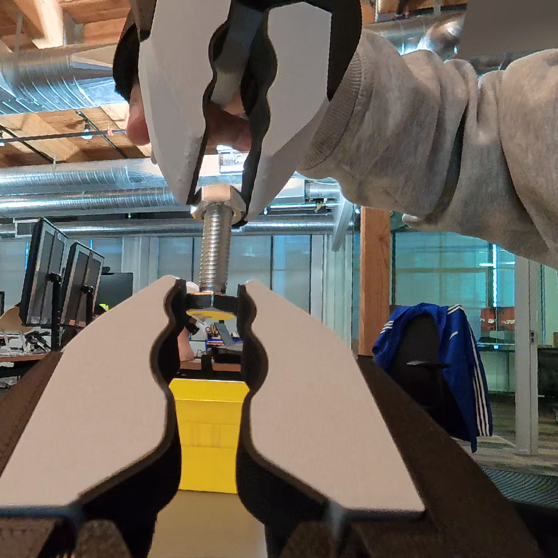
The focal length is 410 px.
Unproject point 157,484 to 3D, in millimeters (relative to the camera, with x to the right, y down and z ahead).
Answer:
(-21, 36, 67)

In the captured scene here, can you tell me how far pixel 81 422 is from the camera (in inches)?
2.76

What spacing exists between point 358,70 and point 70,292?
143.0cm

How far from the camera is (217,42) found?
0.519 feet

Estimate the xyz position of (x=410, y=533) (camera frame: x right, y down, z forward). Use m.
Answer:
(0.018, 0.037, 0.062)

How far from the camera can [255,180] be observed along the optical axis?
0.15m

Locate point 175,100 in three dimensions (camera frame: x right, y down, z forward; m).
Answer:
(-0.036, -0.059, 0.138)

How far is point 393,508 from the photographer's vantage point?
0.06m

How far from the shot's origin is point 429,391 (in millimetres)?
2374

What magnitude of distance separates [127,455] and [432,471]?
0.168 ft

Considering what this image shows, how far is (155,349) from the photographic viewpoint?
9.2 centimetres

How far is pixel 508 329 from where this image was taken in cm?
508.8

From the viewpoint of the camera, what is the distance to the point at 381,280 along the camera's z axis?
308.3cm

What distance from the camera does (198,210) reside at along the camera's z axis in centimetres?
13.9
